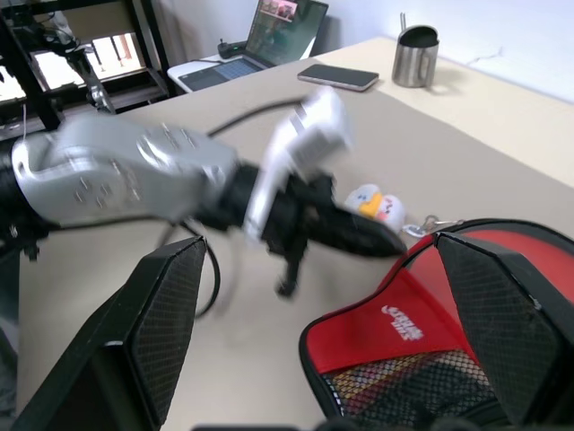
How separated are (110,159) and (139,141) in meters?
0.023

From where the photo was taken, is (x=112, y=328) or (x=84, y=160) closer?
(x=112, y=328)

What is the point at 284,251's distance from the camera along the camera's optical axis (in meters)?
0.249

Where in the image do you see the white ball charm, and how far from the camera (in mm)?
(376, 205), 346 mm

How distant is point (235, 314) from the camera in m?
0.303

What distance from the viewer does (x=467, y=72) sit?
0.636m

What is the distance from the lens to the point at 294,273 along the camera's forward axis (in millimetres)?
260

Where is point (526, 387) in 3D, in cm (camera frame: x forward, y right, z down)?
(6.7, 4.7, 3.3)

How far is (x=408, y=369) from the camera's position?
0.252 metres

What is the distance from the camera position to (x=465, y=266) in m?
0.089

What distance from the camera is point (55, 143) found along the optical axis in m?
0.204

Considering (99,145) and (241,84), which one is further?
(241,84)

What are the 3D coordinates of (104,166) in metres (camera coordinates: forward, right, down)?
(0.200, -0.102, -0.028)

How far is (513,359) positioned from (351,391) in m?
0.195

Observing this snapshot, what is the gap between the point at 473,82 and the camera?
60.6 centimetres

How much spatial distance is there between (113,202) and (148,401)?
0.174 metres

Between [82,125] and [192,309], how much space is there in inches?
6.63

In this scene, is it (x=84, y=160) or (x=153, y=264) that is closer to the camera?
(x=153, y=264)
